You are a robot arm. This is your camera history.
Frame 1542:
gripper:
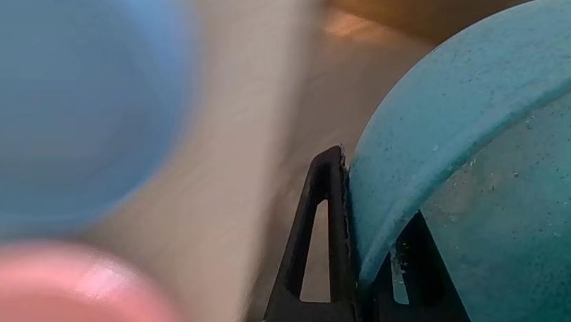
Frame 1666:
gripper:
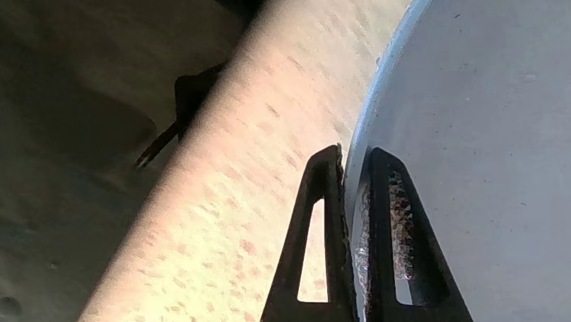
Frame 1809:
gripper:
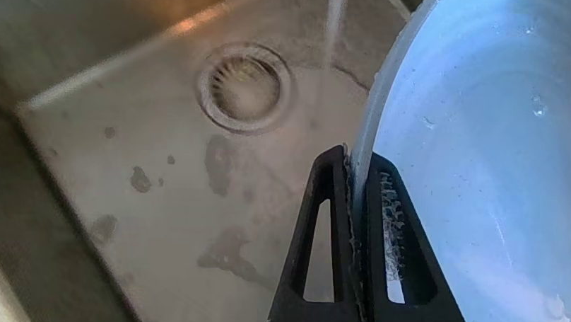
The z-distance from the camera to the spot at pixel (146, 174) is 517 millimeters.
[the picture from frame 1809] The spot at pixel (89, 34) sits 493 millimeters from the camera.
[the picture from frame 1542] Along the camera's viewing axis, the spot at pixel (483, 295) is 174 millimeters out.
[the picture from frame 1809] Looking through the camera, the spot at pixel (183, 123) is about 539 millimeters away.
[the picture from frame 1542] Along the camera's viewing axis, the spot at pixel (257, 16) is 340 millimeters out.
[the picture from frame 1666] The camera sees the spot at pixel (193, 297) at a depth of 160 millimeters.
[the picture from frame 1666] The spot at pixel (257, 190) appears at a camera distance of 157 millimeters.
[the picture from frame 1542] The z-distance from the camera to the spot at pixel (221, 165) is 333 millimeters.
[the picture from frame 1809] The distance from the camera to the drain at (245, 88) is 558 millimeters.
